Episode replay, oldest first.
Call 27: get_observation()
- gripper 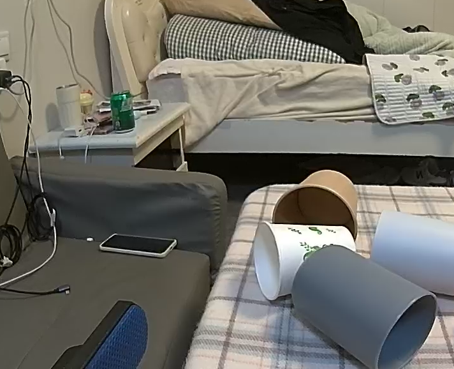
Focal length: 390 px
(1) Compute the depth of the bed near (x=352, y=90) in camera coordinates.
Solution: 1416 mm
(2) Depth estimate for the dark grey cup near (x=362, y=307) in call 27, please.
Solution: 247 mm
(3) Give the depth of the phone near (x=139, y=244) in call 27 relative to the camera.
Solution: 840 mm
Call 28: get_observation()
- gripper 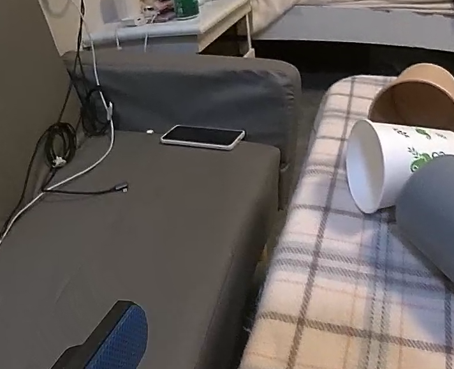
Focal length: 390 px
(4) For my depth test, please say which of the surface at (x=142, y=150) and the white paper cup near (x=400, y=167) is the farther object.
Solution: the surface at (x=142, y=150)
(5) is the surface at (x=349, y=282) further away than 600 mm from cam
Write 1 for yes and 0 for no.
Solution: 0
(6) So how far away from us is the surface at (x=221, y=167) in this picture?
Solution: 717 mm
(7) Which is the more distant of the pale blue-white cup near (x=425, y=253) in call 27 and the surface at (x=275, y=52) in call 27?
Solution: the surface at (x=275, y=52) in call 27
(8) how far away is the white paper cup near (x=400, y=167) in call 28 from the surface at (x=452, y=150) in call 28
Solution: 54 mm
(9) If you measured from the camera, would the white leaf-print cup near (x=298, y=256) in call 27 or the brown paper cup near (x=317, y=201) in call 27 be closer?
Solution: the white leaf-print cup
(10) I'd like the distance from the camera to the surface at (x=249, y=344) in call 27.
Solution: 303 mm
